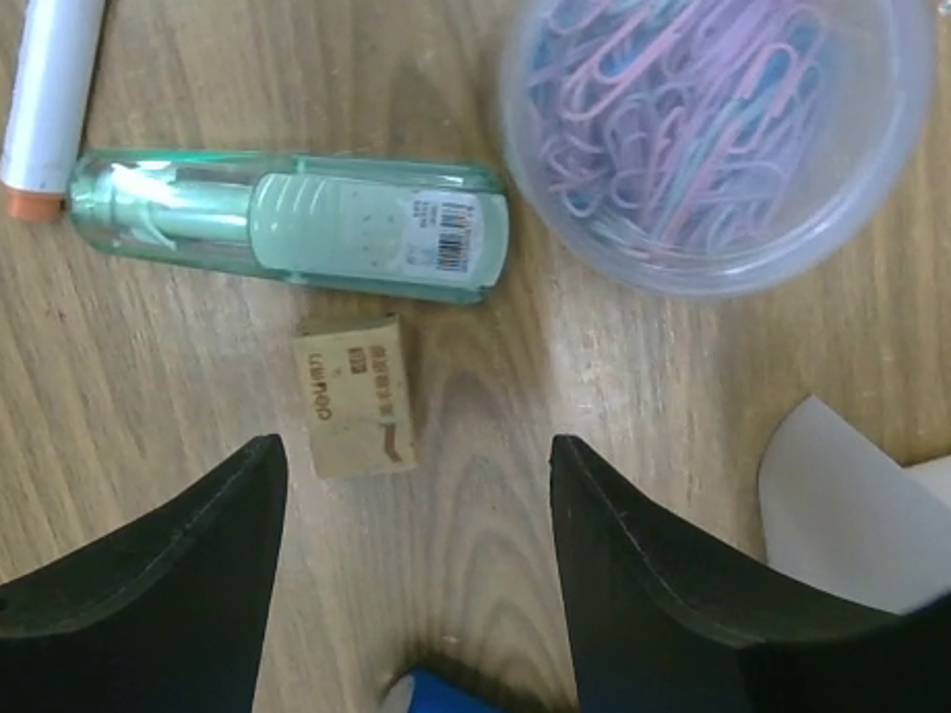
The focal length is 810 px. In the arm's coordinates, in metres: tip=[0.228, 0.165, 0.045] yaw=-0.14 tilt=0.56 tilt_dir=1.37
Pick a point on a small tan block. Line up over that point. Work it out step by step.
Small tan block: pixel (352, 395)
Where the gripper would land: (414, 410)
Gap right in the picture: about -0.013 m
Gap up in the picture: about 0.004 m
Picture right, in the arm's axes = (cos(yaw), sin(yaw)) = (cos(-0.14), sin(-0.14)) = (0.990, -0.140)
Picture up, in the arm's axes = (-sin(yaw), cos(yaw)) = (0.140, 0.990)
Move = gap right * picture right + gap up * picture up = -0.013 * (0.990, -0.140) + 0.004 * (0.140, 0.990) = (-0.012, 0.006) m
Target = tip + move = (0.228, 0.165) + (-0.012, 0.006) = (0.216, 0.171) m
Distance to move = sqrt((-0.012)^2 + 0.006^2) = 0.013 m
Already lined up (within 0.02 m)? 0.013 < 0.02, so yes
